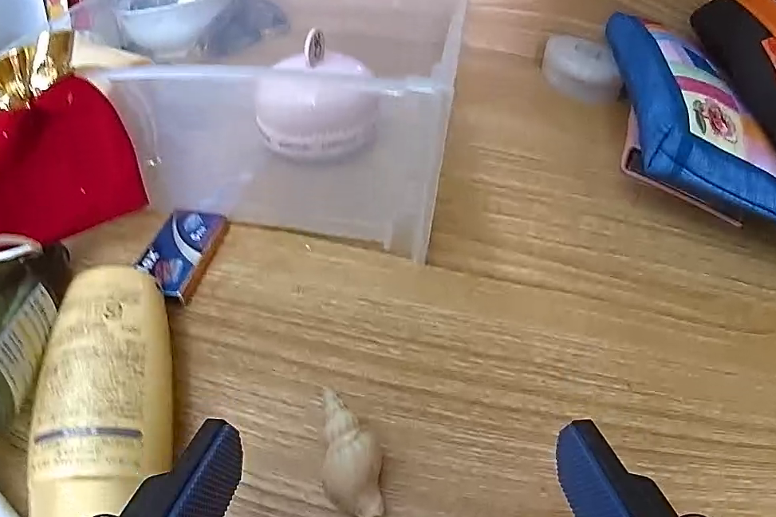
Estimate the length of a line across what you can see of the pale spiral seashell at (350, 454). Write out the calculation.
Actual size ≈ 1.7 cm
Endpoints: (324, 455), (384, 454)
Size in pixels = √((384 - 324)² + (455 - 454)²) = 60 px
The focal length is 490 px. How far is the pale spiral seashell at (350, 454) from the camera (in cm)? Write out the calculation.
Depth = focal length × actual size / size in pixels = 490 × 1.7 / 60 = 13.9 cm
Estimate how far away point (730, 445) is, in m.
0.152
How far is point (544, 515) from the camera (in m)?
0.136
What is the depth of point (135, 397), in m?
0.126
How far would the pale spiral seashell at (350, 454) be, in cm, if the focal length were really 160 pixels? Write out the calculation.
Depth = focal length × actual size / size in pixels = 160 × 1.7 / 60 = 4.5 cm
